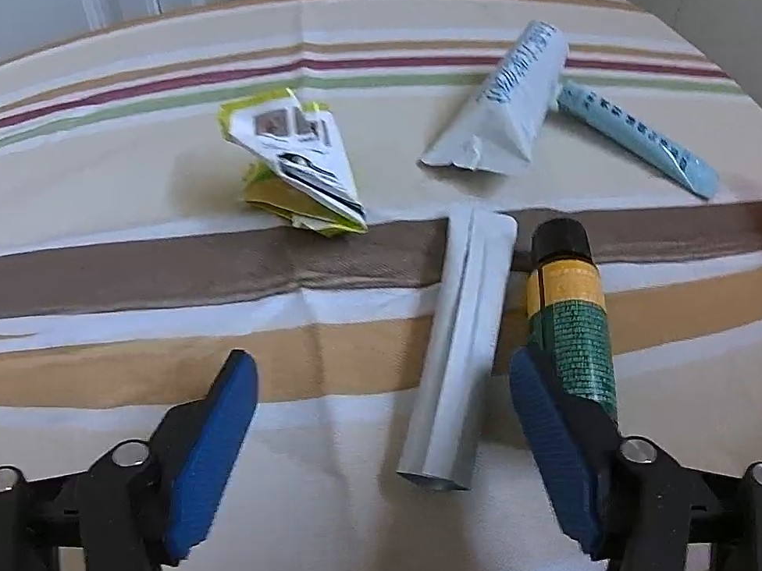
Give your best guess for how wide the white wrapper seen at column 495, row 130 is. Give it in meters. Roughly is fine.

~0.03 m

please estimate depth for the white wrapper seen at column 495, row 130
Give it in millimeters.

~180 mm

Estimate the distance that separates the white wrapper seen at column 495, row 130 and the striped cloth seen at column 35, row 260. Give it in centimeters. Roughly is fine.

~19 cm

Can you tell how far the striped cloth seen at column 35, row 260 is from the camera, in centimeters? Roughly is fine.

~15 cm

